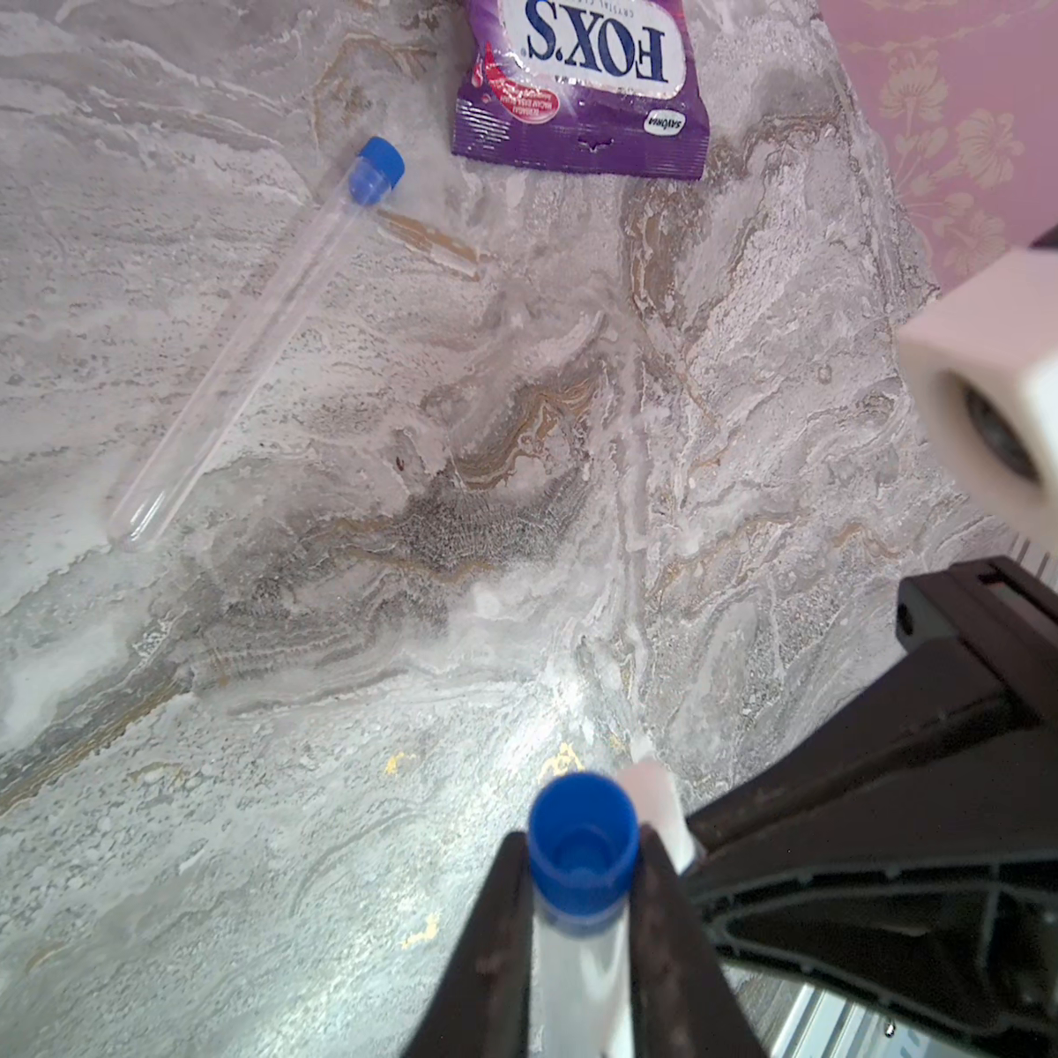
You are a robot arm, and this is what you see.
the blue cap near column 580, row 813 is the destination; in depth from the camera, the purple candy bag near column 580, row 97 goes closer
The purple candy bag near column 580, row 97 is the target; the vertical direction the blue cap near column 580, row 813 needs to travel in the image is up.
